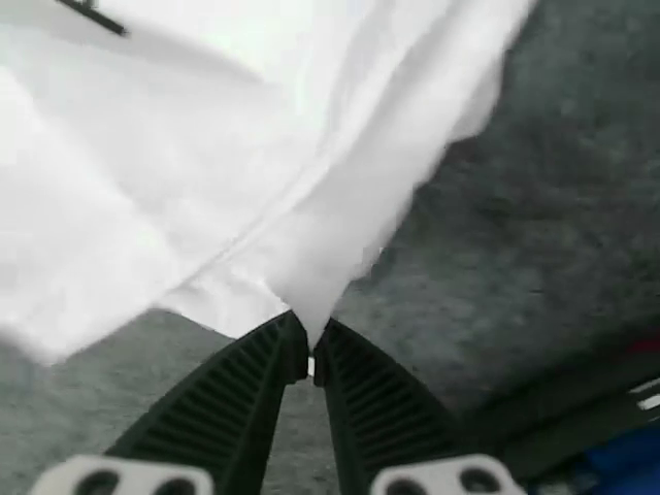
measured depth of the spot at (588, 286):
15.5 cm
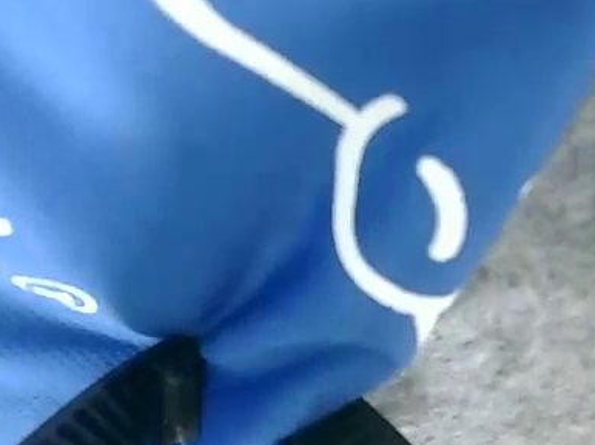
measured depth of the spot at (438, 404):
13.3 cm
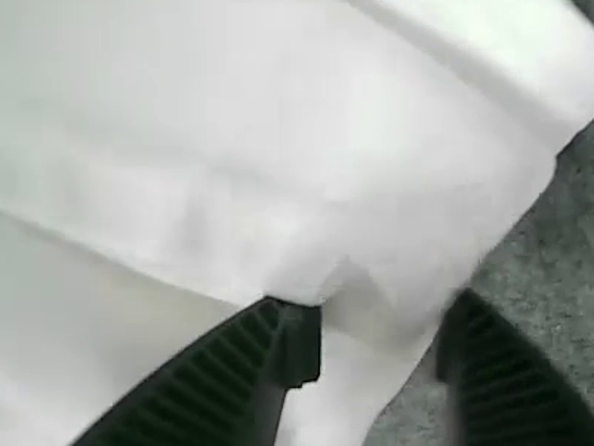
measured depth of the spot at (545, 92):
12.0 cm
